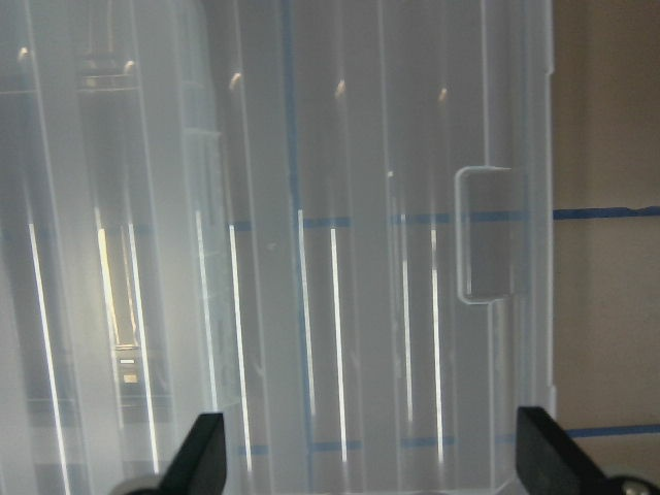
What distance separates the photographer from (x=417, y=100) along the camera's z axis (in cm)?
47.5

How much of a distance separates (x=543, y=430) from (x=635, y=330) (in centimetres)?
47.0

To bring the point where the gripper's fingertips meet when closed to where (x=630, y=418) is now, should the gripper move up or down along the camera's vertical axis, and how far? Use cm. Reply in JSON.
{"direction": "down", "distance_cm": 13.0}

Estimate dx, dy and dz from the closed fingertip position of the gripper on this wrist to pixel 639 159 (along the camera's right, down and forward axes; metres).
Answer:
(0.303, -0.148, 0.329)

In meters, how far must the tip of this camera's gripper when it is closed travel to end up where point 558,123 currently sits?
0.429

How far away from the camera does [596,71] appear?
0.477 m

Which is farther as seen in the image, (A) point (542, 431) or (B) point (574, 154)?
(B) point (574, 154)

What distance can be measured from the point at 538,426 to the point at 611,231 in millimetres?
440

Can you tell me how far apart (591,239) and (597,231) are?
1.0cm

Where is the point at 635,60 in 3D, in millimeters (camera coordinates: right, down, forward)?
(304, -187, 476)

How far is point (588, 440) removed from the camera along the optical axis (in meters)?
0.527

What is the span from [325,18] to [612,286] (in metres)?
0.402

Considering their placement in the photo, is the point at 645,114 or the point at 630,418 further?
the point at 630,418

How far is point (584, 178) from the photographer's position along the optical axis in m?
0.490

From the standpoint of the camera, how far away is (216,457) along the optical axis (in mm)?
135

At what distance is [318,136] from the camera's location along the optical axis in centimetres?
47.6

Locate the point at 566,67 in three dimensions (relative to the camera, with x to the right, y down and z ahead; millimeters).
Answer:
(233, -179, 476)

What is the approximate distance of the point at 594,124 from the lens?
19.04 inches

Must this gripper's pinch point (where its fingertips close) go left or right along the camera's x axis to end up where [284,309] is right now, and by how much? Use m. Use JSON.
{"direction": "left", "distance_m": 0.061}

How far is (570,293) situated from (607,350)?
7.7 centimetres

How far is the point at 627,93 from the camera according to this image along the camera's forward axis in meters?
0.480

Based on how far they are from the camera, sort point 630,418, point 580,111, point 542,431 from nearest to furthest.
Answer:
point 542,431 → point 580,111 → point 630,418

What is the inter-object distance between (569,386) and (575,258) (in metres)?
0.140

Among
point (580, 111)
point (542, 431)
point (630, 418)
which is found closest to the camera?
point (542, 431)

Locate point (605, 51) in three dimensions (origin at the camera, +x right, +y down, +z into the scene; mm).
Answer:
(272, -196, 474)

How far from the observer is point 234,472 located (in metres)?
0.513
